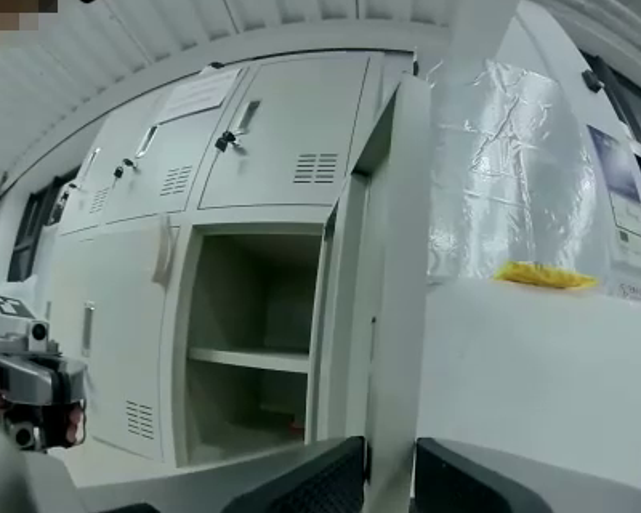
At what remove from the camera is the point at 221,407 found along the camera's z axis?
0.49m

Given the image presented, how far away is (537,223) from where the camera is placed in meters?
0.33

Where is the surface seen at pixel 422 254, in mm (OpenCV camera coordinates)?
(47, -3, 108)

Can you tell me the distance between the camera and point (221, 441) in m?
0.43

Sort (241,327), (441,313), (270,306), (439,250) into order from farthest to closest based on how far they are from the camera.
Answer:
1. (270,306)
2. (241,327)
3. (439,250)
4. (441,313)

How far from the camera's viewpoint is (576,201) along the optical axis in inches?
12.92

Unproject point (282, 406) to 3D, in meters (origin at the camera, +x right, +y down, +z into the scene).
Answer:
(-0.140, 0.454, 0.680)

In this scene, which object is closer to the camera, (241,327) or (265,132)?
(265,132)

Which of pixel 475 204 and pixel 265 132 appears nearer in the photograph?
pixel 475 204

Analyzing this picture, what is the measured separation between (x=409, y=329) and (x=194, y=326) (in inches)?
17.25

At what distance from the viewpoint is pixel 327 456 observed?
7.5cm

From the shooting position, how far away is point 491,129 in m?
0.41

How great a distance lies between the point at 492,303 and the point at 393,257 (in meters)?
0.21

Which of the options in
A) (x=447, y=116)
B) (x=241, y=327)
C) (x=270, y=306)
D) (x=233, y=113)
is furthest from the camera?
(x=270, y=306)

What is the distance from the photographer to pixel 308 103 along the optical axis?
485mm

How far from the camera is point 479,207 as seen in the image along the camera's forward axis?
35.5cm

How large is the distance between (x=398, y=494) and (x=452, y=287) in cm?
22.8

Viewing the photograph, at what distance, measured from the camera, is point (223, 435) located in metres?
0.46

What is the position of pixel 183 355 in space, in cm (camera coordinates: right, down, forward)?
(-24.4, 15.4, 39.1)

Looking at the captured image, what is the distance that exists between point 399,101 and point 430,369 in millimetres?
249

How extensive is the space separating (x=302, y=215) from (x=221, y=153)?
9.31 inches

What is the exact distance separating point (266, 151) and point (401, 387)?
0.46 meters
